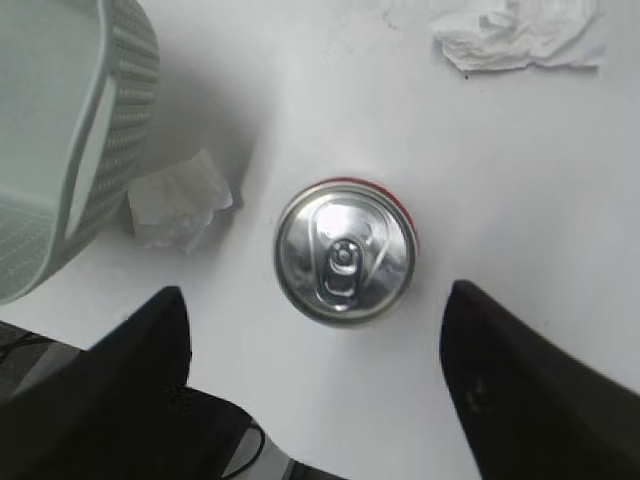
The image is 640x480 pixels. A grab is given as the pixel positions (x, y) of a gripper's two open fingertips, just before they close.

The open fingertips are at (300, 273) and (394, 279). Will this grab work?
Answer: No

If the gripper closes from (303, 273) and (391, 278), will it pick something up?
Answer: No

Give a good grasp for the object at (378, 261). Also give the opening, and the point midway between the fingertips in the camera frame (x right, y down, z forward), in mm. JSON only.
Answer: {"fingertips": [[260, 224], [435, 268]], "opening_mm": 78, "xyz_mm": [11, 11, 213]}

